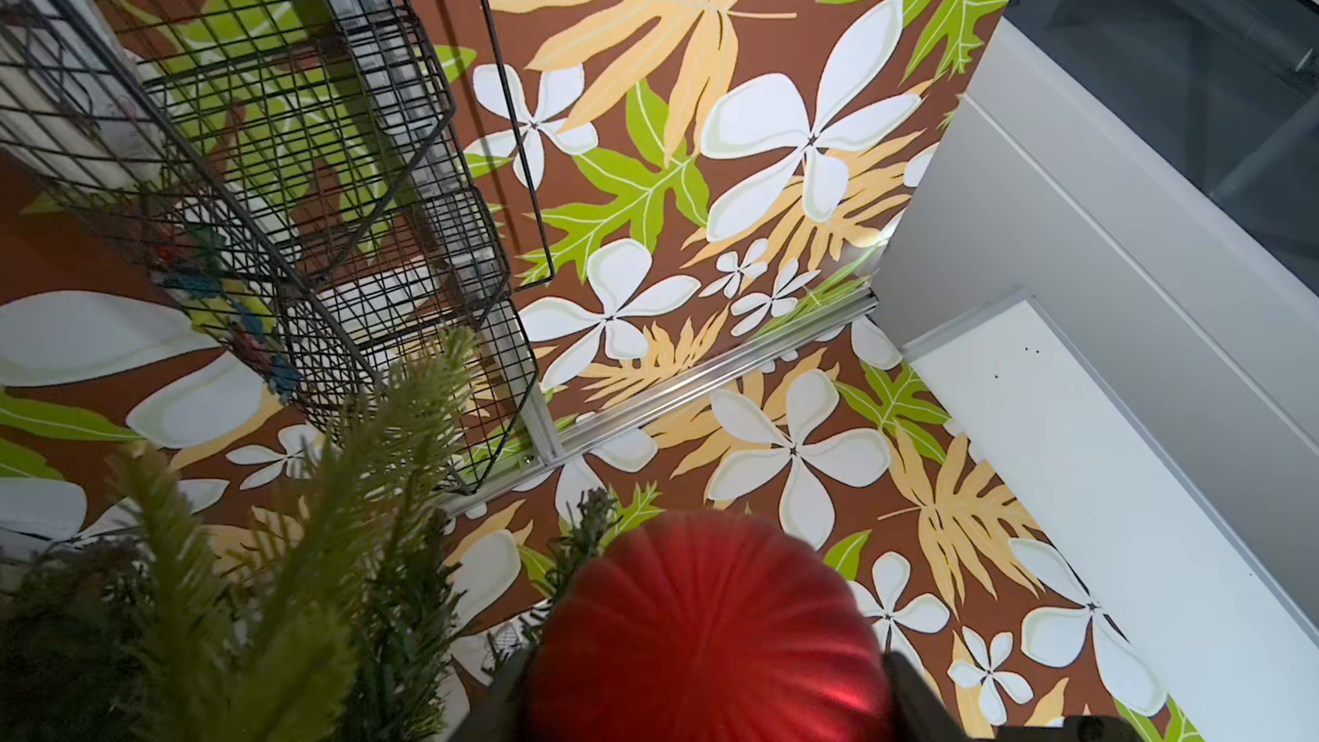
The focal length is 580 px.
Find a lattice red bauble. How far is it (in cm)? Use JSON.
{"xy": [707, 685], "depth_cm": 7.1}
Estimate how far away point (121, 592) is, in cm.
12.1
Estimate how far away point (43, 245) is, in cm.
32.2
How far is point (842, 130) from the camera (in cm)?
59.1
